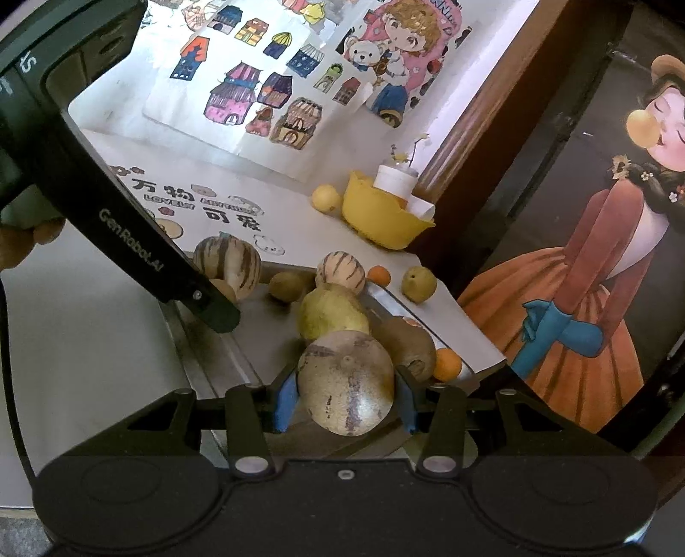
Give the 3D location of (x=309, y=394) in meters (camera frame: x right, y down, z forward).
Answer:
(-0.015, 0.041, 0.126)

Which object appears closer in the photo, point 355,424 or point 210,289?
point 355,424

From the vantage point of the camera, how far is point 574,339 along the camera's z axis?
0.685 meters

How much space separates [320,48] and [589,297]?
841 mm

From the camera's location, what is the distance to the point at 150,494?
0.132ft

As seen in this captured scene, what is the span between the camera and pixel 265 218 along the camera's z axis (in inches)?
17.09

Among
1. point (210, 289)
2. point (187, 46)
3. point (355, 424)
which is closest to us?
point (355, 424)

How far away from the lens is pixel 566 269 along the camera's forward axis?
2.284 ft

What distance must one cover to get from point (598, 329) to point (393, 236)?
0.606m

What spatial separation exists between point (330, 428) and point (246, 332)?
0.398 ft

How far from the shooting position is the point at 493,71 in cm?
58.1

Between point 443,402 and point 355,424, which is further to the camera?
point 355,424

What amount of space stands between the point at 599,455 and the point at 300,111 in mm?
616

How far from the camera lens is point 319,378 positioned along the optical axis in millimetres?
125

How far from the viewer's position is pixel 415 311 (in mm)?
460

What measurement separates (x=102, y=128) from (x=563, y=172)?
1030 mm

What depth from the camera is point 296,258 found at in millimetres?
383

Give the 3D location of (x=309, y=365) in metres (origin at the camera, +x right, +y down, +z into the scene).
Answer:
(-0.015, 0.029, 0.129)

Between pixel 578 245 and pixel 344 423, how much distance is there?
0.842 m

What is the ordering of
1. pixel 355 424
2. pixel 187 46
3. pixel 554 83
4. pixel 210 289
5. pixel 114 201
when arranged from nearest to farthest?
pixel 114 201, pixel 355 424, pixel 210 289, pixel 187 46, pixel 554 83

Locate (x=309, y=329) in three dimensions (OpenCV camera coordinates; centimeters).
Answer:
(-2.6, 2.4, 22.7)

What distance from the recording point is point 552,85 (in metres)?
0.622

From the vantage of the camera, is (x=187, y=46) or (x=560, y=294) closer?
(x=187, y=46)
